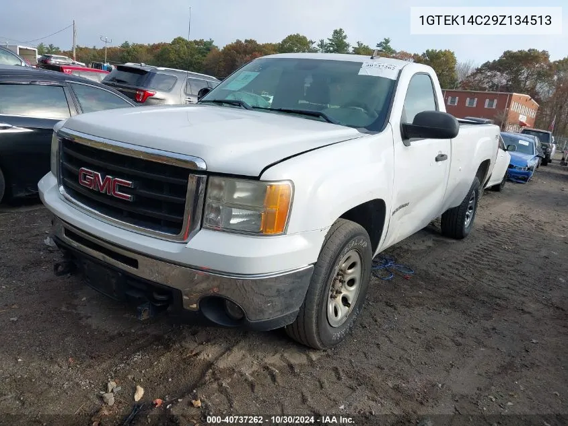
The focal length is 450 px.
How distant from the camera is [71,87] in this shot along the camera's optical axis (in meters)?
5.58

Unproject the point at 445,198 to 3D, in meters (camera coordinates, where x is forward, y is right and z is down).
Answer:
(4.54, 1.62, -0.14)

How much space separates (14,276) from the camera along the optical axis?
3612 mm

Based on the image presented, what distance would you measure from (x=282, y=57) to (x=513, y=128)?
229 ft

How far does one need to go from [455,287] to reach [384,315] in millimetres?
1171

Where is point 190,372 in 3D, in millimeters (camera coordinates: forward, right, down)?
(2628, -540, 924)

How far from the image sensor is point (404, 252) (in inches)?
211

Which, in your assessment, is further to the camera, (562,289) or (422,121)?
(562,289)

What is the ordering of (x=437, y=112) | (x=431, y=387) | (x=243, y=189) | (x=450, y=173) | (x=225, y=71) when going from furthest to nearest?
(x=225, y=71), (x=450, y=173), (x=437, y=112), (x=431, y=387), (x=243, y=189)

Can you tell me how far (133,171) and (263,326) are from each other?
108cm

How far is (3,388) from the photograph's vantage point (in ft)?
7.76

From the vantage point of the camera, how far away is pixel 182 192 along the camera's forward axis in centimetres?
230

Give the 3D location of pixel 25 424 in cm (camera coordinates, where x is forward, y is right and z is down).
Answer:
(215, -122, 100)

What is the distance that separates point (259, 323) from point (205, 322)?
289 mm

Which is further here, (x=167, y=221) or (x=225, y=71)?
(x=225, y=71)

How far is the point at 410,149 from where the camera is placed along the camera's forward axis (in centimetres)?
344

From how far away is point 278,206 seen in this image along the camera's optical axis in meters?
2.23

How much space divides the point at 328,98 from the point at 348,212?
1.02 metres

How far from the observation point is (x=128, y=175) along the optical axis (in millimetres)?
2468

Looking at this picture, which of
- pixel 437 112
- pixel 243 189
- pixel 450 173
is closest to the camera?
pixel 243 189

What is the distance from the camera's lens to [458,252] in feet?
18.1

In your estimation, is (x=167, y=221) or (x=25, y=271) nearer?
(x=167, y=221)

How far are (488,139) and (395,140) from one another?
3030 mm
